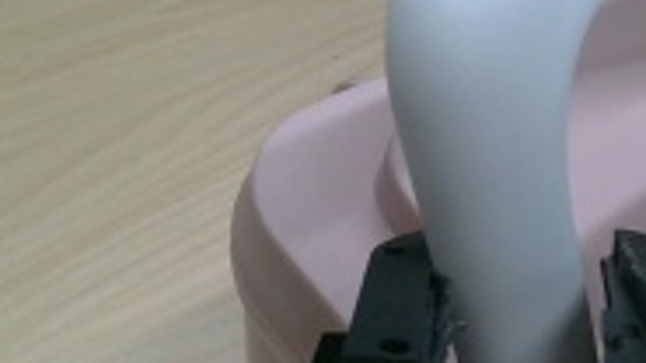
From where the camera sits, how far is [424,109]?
0.260ft

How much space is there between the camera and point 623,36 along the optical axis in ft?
0.55

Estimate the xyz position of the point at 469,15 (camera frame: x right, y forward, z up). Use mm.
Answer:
(15, 76, 16)

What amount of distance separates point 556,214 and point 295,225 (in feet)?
0.15

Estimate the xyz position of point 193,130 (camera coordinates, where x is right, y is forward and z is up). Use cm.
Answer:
(-5.4, 34.9, 2.1)

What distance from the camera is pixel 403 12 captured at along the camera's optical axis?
0.260ft

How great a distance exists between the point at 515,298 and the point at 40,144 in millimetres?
289

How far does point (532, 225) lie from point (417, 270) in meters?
0.01

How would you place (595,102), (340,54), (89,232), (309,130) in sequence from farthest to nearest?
(340,54) > (89,232) > (595,102) > (309,130)

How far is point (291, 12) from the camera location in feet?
1.35

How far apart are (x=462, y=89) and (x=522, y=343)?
0.099 ft

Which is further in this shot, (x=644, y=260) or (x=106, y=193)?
(x=106, y=193)

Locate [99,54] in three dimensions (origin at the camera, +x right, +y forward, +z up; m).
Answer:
(-0.099, 0.377, 0.057)

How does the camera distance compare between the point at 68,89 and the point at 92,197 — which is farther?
the point at 68,89

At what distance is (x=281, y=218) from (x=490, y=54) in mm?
49

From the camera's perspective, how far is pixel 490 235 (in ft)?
0.26

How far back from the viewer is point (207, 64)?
379mm

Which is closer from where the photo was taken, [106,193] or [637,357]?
[637,357]

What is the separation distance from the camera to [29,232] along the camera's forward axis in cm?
30.7

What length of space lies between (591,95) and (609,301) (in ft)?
0.27

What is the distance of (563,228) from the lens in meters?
0.08

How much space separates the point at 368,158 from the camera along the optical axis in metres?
0.13

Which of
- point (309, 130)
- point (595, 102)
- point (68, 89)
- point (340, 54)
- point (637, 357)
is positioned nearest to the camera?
point (637, 357)
